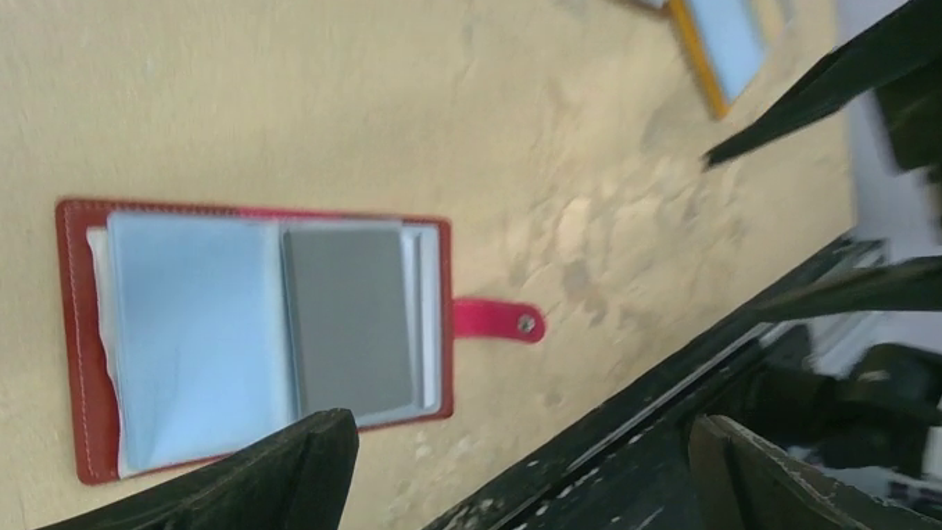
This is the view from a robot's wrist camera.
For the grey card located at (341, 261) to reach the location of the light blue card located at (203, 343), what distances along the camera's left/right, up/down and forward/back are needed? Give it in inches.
left by 1.7 inches, down by 1.4 inches, back by 1.3 inches
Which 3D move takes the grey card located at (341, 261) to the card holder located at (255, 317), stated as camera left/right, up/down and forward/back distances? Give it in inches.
left by 1.1 inches, down by 1.0 inches, back by 0.8 inches
